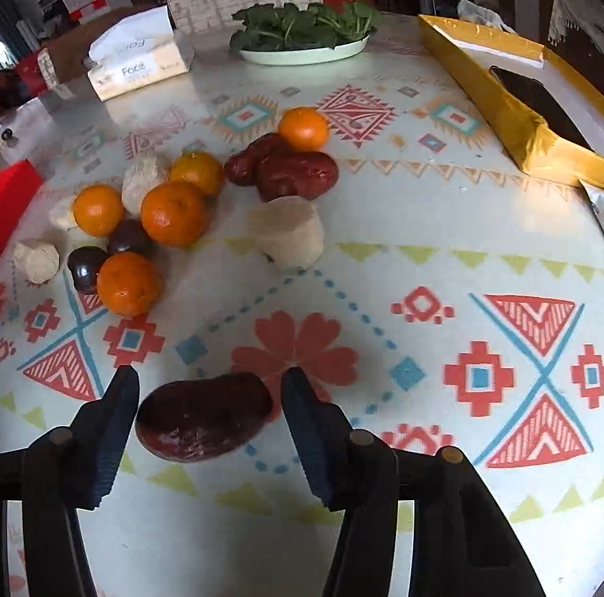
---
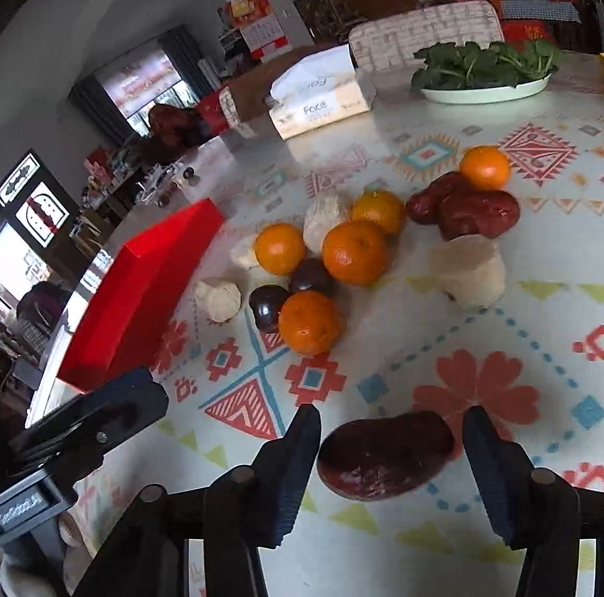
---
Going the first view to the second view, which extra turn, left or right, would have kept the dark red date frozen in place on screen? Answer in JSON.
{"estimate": "right"}

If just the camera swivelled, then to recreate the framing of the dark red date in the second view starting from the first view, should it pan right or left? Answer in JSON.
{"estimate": "left"}

